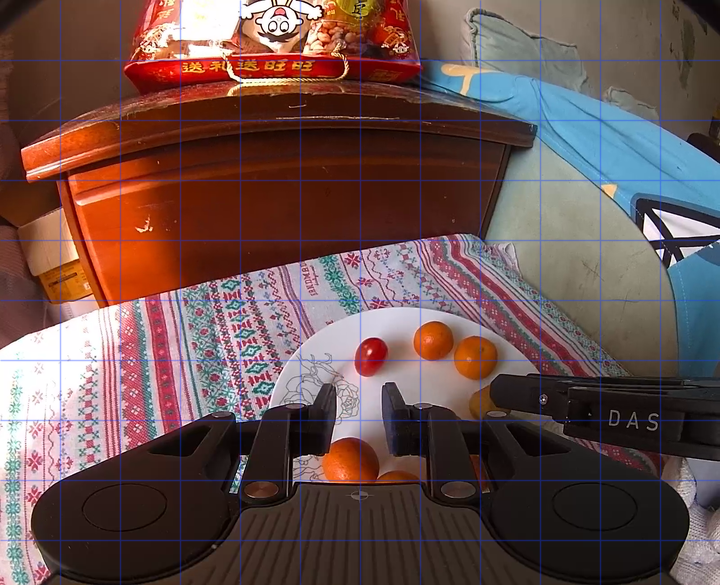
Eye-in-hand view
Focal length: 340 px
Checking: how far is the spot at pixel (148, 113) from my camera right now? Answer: 16.2 cm.
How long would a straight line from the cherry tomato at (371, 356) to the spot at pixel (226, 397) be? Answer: 10.1 cm.
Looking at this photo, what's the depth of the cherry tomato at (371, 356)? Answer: 22.3 cm.
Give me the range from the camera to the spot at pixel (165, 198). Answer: 22.0 cm.
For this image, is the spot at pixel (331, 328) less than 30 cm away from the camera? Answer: Yes.
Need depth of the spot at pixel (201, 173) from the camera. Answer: 22.1 cm.
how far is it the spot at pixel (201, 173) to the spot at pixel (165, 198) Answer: 3.5 cm.
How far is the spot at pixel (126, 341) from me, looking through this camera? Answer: 22.1 cm.
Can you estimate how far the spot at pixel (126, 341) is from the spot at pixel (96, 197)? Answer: 11.8 cm.
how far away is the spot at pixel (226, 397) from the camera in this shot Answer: 20.7 cm.
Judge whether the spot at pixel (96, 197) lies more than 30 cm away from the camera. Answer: No.
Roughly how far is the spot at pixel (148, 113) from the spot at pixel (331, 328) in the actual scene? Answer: 20.7 cm.
